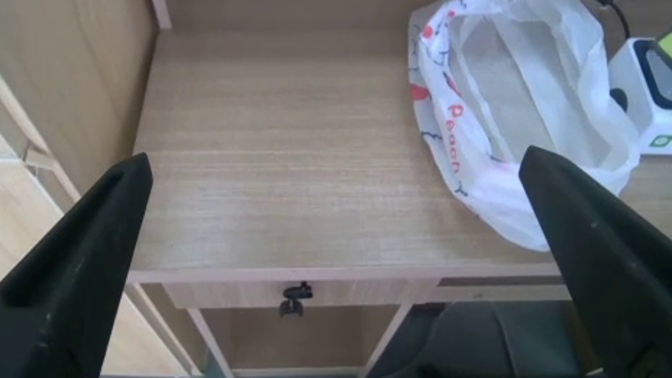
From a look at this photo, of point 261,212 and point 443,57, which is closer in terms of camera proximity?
point 261,212

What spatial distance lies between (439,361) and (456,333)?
3.13 inches

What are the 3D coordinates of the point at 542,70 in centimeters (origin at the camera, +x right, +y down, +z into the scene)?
(24.0, -13.9, 59.3)

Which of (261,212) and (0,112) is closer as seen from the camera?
(0,112)

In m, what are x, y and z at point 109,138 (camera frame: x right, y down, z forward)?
(-0.233, -0.052, 0.476)

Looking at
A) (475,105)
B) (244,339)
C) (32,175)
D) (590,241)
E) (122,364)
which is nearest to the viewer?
(590,241)

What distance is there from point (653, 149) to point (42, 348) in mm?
604

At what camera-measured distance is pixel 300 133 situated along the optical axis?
1.704 feet

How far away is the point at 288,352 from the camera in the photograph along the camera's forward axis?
38.38 inches

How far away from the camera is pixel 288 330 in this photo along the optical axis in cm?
99.6

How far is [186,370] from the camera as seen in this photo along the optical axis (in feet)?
2.999

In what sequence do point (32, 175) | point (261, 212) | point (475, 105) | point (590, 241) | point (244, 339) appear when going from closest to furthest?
point (590, 241) → point (32, 175) → point (261, 212) → point (475, 105) → point (244, 339)

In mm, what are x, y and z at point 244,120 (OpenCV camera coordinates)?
(-102, -74, 523)

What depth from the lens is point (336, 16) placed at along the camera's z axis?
63.5 cm

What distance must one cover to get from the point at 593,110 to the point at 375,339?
1.628ft

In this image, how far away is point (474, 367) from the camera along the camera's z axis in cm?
111.0

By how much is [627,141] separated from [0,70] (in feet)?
1.585

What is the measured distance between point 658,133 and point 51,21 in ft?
1.887

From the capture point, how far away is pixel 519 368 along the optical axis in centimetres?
111.9

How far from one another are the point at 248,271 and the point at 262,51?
0.952 feet

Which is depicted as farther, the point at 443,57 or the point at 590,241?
the point at 443,57

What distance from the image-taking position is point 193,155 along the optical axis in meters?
0.490

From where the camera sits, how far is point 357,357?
0.991m
